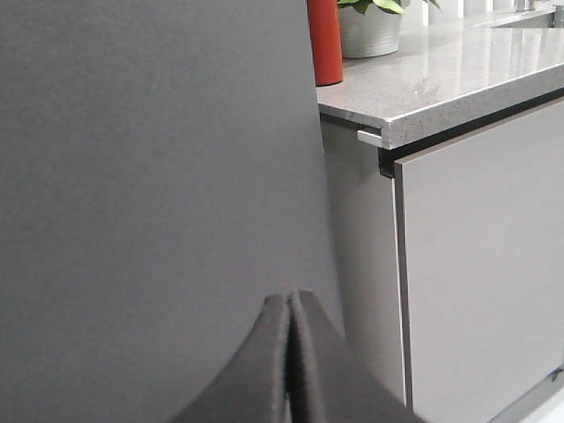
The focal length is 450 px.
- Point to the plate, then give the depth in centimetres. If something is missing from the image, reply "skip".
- skip
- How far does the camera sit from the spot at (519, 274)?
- 90.4 centimetres.
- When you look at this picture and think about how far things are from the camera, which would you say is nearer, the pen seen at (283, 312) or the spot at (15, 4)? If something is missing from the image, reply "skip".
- skip
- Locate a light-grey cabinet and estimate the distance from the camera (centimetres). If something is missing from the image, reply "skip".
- (492, 263), 84.7 centimetres
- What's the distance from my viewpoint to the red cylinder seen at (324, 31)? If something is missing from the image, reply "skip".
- 78.3 centimetres.
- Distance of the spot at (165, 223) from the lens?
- 50.6 centimetres.
